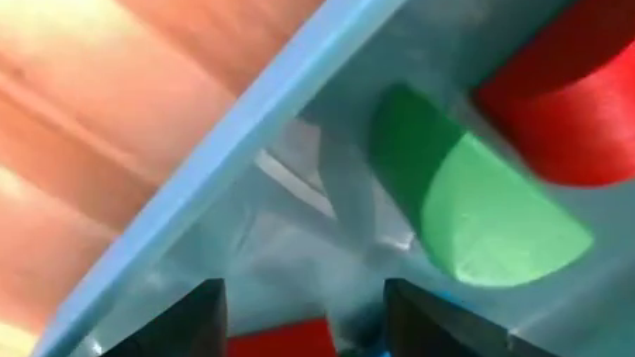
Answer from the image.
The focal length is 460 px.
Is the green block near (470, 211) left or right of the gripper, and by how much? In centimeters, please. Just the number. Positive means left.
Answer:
-3
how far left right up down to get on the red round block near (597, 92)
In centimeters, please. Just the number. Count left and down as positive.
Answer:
-5, -5
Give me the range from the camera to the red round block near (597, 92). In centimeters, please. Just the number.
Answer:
8
